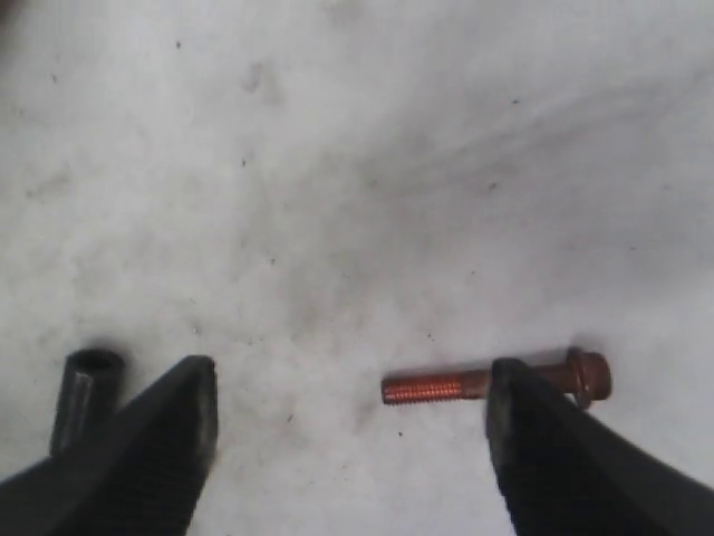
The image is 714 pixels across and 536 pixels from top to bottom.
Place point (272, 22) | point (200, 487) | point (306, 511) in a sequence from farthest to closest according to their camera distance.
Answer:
point (306, 511) > point (272, 22) > point (200, 487)

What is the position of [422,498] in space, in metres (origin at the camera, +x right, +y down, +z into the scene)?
(0.025, 0.100, 0.216)

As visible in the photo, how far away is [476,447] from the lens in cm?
21.2

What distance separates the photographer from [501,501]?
0.216 meters

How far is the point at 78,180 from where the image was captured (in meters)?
0.190

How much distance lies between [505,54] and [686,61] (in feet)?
0.195

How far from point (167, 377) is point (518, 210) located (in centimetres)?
13.4

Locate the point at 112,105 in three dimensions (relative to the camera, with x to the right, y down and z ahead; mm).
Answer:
(-82, -46, 184)

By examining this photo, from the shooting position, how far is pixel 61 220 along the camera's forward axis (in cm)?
19.4

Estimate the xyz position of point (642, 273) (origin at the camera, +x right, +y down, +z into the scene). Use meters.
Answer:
(0.101, 0.011, 0.197)

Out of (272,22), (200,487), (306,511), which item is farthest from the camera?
(306,511)

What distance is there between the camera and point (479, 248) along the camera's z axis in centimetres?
19.6

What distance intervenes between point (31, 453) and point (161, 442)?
0.166m

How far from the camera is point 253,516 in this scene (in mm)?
218

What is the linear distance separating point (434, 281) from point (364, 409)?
56mm

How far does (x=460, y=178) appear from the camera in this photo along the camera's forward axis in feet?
0.623

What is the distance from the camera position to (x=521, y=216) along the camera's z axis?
0.633ft

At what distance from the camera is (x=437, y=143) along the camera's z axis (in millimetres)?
187

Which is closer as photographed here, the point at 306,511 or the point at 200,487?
the point at 200,487

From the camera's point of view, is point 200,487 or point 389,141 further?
point 389,141

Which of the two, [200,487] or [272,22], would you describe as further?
[272,22]

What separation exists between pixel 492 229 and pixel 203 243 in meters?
0.103
